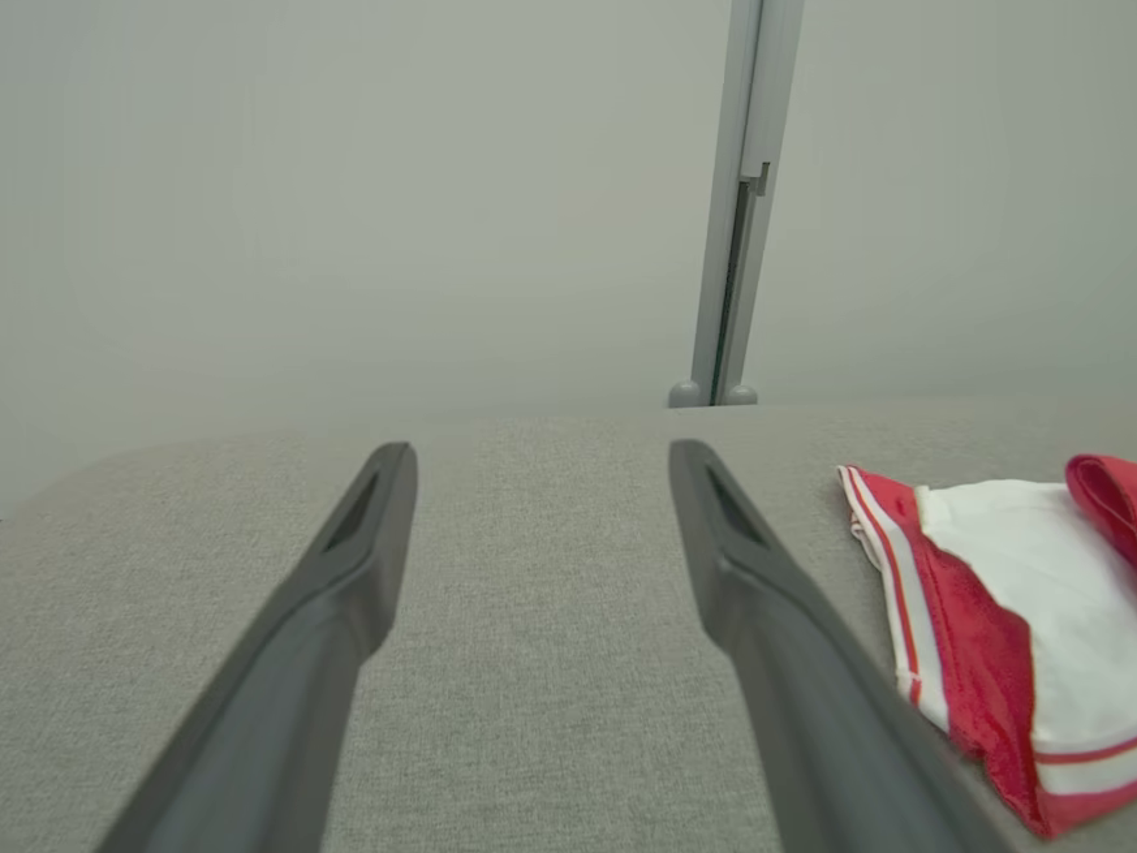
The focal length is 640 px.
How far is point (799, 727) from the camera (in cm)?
6.2
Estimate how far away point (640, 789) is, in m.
0.216
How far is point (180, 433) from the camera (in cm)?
77.8
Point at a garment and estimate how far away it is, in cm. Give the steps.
Location: (1041, 660)
Endpoints: (949, 490), (1112, 807)
Size in pixels = sqrt((1112 - 949)^2 + (807 - 490)^2) = 356 px
True size ≈ 12.5 cm
Distance = focal length * true size / size in pixels = 640 * 12.5 / 356 = 22.5 cm
